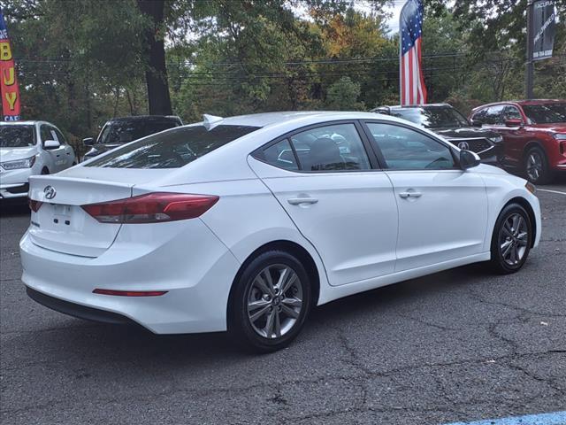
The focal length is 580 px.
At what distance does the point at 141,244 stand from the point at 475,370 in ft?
7.07

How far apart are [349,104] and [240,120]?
40.2m

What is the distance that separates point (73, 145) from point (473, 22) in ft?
77.7

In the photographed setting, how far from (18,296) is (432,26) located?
44672mm

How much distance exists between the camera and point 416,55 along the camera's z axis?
15.4m

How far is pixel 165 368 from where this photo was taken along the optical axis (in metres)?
3.82

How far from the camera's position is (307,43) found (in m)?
16.8

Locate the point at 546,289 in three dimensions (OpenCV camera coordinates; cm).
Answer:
(230, 68, 510)

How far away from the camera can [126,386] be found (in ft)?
11.7

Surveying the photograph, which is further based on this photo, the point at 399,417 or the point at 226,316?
the point at 226,316

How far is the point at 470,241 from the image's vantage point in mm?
5160

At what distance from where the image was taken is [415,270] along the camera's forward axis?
477 centimetres

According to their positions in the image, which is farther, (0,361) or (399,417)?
(0,361)

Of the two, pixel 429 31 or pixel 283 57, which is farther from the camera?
pixel 429 31

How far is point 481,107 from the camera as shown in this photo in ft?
48.6

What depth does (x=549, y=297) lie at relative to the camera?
4898 millimetres

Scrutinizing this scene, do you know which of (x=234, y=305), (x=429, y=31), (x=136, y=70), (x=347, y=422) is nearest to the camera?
(x=347, y=422)

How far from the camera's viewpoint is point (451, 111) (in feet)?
39.5

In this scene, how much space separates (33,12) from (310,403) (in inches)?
1130

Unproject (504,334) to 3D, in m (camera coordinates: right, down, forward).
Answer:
(1.56, 0.86, 4.12)

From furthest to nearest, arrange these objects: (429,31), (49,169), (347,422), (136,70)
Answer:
(429,31)
(136,70)
(49,169)
(347,422)

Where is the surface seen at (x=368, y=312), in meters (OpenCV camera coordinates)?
(0.70, 0.81, 4.76)

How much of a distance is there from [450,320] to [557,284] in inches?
56.5
